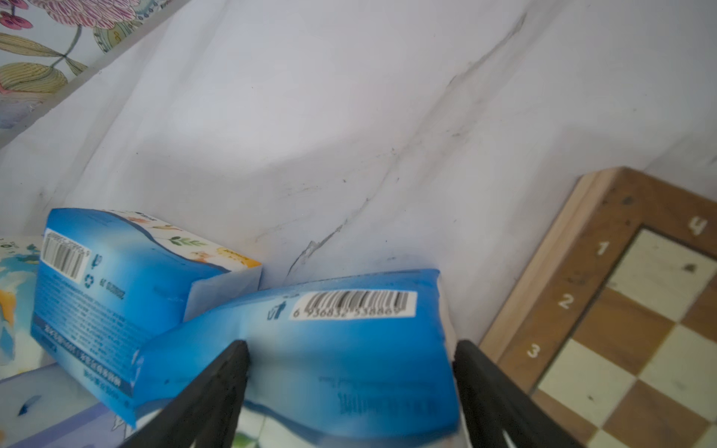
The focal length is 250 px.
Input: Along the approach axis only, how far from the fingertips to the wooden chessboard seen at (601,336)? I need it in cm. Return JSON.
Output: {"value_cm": 1.2}
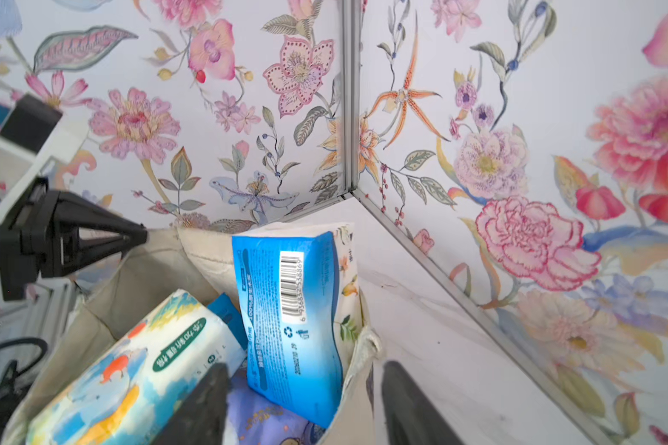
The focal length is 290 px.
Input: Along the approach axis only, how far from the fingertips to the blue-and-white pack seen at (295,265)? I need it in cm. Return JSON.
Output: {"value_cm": 9.6}
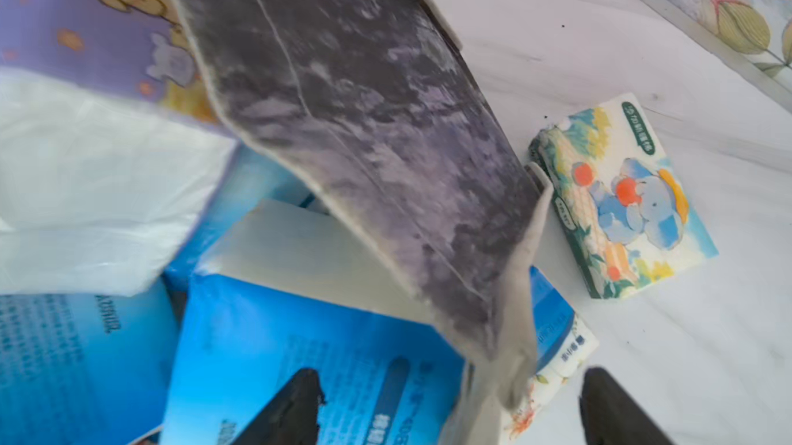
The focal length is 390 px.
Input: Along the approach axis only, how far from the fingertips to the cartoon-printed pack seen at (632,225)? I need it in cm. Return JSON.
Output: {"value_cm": 18.7}
